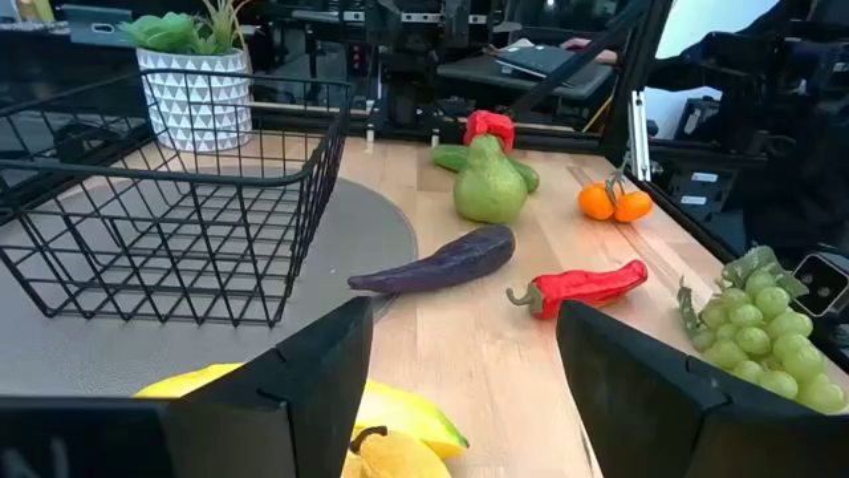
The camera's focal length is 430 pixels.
[request] Suppose the red chili near (590, 287) moved straight down the image without any sideways drift. Would it end up in the right half of the frame? Answer in JSON.
[reply] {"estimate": "yes"}
[request] One statement says the red chili near (590, 287) is right of the image centre; another says it is left. Which should be accepted, the first or the second? Answer in JSON.
[reply] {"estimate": "the first"}
